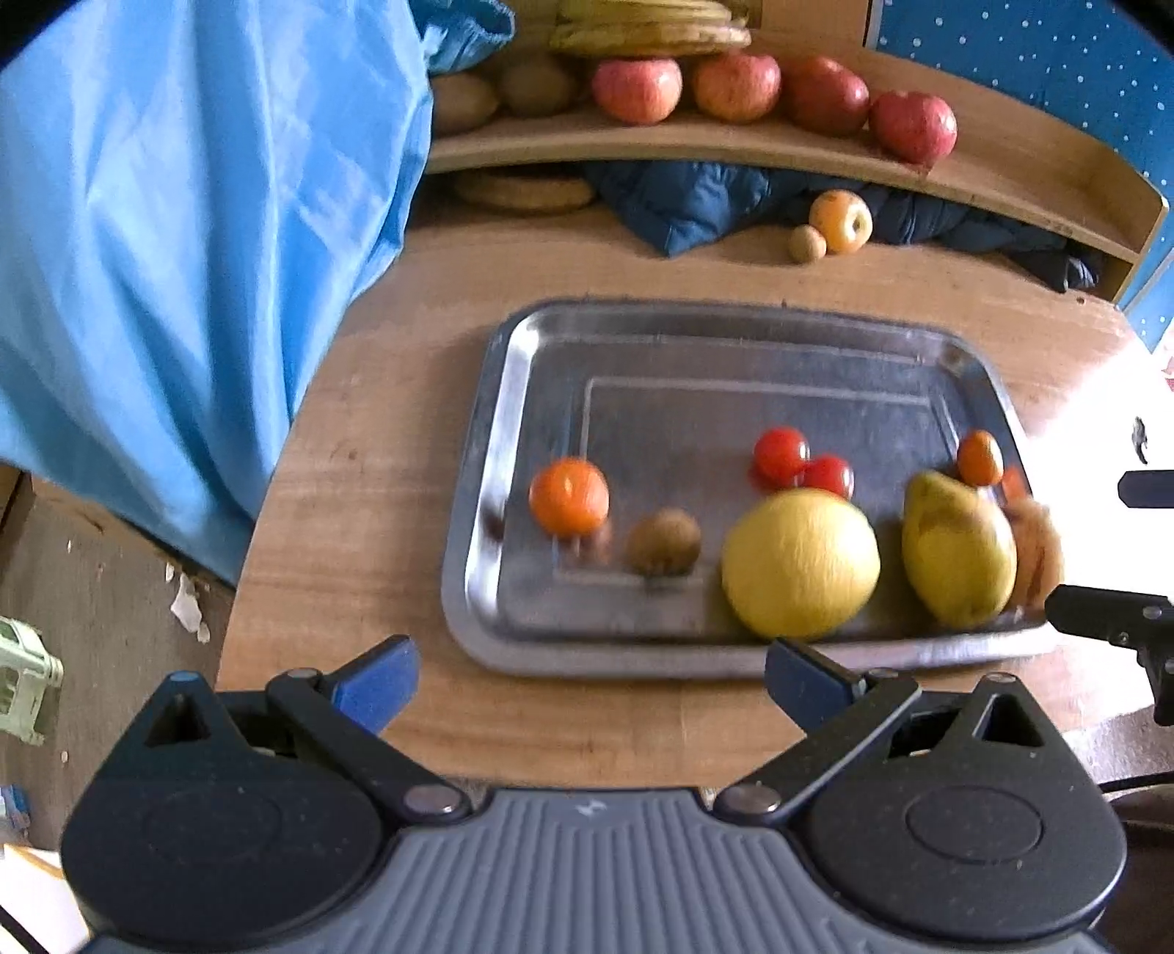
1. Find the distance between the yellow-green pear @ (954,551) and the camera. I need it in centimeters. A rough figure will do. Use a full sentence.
In camera coordinates, the yellow-green pear @ (954,551) has a depth of 18 cm.
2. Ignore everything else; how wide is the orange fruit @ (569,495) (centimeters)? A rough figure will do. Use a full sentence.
The orange fruit @ (569,495) is roughly 3 cm across.
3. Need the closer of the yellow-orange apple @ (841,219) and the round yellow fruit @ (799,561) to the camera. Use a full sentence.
The nearer to the camera, of the yellow-orange apple @ (841,219) and the round yellow fruit @ (799,561), is the round yellow fruit.
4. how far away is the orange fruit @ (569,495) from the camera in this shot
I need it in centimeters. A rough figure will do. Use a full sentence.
In camera coordinates, the orange fruit @ (569,495) has a depth of 22 cm.
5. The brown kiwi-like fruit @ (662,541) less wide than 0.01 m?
Nope.
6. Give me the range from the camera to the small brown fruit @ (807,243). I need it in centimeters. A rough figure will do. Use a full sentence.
The small brown fruit @ (807,243) appears at a camera distance of 31 cm.
